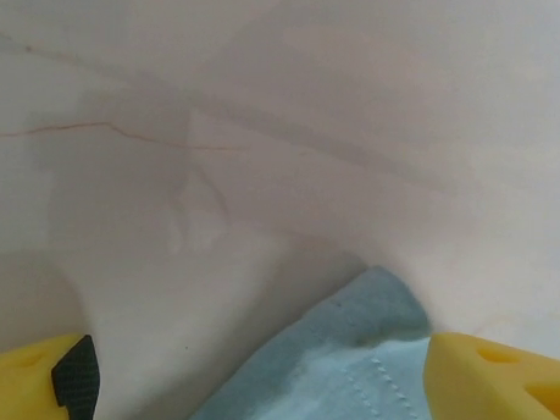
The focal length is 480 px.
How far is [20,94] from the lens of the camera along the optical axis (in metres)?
0.09

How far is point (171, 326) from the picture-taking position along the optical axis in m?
0.10

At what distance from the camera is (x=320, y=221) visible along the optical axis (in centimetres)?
10.9

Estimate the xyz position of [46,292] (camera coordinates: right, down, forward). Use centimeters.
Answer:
(-4.6, 1.6, 9.2)

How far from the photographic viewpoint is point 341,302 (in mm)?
111

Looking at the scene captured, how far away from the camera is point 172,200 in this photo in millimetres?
98

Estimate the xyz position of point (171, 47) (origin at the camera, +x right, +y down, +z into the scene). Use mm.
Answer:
(-22, -33, 93)

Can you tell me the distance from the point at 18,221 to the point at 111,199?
0.02 metres

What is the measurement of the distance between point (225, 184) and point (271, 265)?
2.1 centimetres

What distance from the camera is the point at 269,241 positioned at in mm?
106

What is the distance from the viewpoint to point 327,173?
108 millimetres

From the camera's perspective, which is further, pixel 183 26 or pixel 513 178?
pixel 513 178

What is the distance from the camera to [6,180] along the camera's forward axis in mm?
87

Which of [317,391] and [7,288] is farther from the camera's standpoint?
[317,391]

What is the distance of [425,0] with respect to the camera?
0.11 m

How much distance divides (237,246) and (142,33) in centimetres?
4.8

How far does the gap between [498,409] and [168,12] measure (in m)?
0.09

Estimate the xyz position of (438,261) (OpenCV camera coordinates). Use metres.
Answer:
(0.039, 0.012, 0.120)

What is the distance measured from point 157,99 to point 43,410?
0.191 ft

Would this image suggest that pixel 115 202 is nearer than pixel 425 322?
Yes
